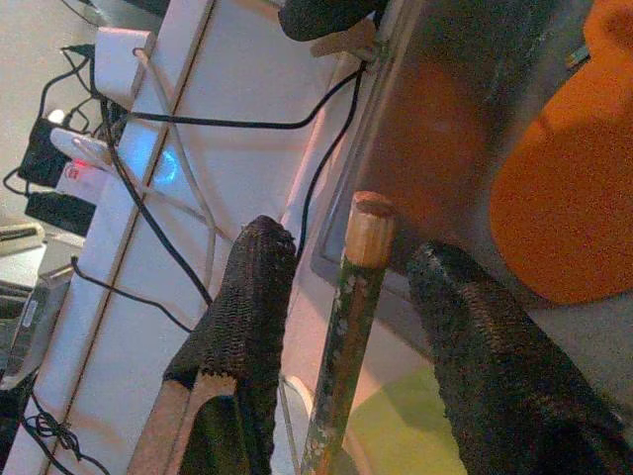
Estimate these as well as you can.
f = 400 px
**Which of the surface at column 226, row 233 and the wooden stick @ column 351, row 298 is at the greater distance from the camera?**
the surface at column 226, row 233

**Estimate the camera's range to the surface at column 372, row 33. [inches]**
about 17.4 in

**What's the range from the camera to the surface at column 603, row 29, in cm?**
about 32.8 cm

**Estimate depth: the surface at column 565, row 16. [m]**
about 0.437 m

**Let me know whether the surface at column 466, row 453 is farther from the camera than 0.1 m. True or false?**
false

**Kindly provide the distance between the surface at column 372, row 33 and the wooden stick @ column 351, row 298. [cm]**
about 42.6 cm

